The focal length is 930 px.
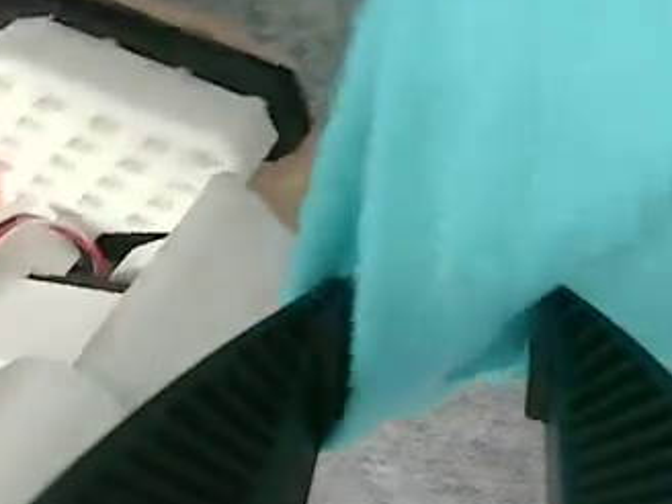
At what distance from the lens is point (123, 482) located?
94 mm

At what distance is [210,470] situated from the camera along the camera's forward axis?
98 millimetres

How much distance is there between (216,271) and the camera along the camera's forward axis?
182 mm

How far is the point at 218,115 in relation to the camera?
0.183 metres

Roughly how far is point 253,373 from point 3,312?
0.089 meters

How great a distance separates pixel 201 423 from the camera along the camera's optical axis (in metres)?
0.104

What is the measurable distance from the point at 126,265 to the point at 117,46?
0.045 m

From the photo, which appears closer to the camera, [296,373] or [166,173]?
[296,373]

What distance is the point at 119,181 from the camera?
18.9 cm

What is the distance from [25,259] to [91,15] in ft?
0.171

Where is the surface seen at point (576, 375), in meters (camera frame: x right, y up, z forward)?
(0.029, -0.015, 0.113)

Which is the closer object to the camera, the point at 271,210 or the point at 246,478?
the point at 246,478

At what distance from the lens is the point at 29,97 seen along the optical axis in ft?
0.595

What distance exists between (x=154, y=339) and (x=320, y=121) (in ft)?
0.168

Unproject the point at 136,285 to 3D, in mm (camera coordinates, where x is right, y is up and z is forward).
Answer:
(-37, -6, 178)

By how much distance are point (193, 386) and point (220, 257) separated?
7.6cm

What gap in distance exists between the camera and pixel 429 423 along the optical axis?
237 mm

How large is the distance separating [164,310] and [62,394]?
0.024 m

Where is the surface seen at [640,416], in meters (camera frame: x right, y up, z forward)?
(0.034, -0.018, 0.104)

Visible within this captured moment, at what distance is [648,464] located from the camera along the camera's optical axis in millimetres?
96
